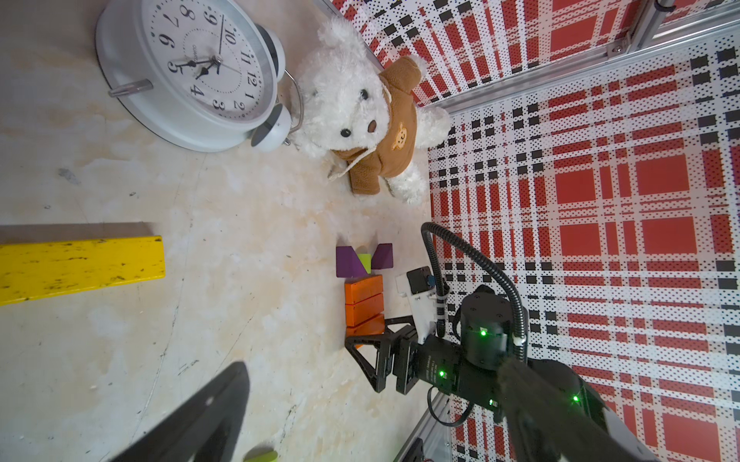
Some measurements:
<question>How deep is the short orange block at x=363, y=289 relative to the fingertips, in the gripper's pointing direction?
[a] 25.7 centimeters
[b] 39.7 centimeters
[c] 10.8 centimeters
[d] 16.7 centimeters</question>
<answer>[a]</answer>
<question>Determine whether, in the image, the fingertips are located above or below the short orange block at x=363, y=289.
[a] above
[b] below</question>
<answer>[b]</answer>
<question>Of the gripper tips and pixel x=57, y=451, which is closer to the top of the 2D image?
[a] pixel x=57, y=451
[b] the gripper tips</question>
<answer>[b]</answer>
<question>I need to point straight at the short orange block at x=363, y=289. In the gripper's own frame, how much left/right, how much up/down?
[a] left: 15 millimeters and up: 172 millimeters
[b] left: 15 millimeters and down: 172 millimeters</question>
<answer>[b]</answer>
